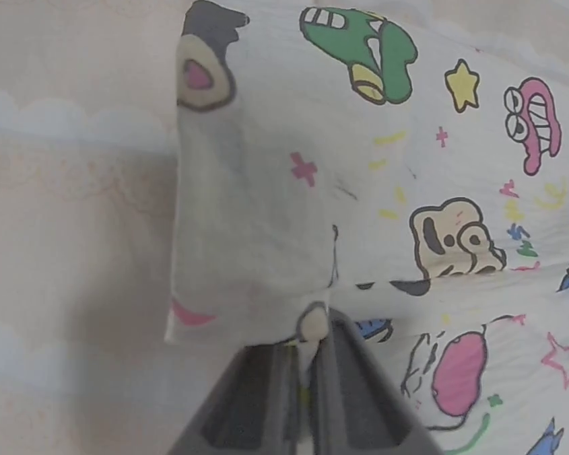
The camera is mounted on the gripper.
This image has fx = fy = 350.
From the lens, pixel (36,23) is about 0.11 metres away.
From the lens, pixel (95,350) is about 0.10 metres away.
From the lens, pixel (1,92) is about 0.10 metres away.
